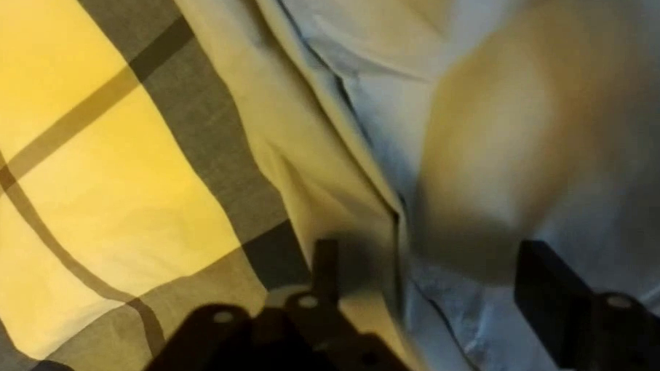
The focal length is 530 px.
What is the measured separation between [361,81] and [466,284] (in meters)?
0.076

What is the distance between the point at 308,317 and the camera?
11.6 cm

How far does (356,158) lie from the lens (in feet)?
0.555

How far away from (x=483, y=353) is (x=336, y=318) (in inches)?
3.48

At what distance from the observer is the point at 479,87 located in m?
0.162

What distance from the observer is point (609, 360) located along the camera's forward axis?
0.093m

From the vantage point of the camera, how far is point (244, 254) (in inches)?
8.28

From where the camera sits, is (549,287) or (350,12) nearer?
(549,287)

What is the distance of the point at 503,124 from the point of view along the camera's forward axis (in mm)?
162

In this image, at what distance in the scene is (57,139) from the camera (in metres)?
0.218

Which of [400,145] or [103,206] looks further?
[103,206]

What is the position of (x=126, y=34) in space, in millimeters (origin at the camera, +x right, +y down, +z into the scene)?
(-74, -55, 197)

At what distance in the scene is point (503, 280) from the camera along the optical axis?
17.7 centimetres

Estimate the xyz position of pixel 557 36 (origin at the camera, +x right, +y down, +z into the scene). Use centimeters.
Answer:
(6.5, -4.2, 15.4)

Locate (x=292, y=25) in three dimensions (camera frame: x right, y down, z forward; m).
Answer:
(-0.011, -0.048, 0.163)

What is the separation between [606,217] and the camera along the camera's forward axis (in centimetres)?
16.4

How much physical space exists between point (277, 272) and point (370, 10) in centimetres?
10.3

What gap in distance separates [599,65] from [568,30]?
13mm

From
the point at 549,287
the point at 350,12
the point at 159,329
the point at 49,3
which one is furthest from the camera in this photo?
the point at 159,329

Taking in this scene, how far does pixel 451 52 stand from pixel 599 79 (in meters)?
0.042

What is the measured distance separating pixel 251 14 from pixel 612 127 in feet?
0.367

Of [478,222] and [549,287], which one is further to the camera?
[478,222]

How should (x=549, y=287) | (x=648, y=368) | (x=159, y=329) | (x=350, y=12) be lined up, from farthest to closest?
(x=159, y=329)
(x=350, y=12)
(x=549, y=287)
(x=648, y=368)
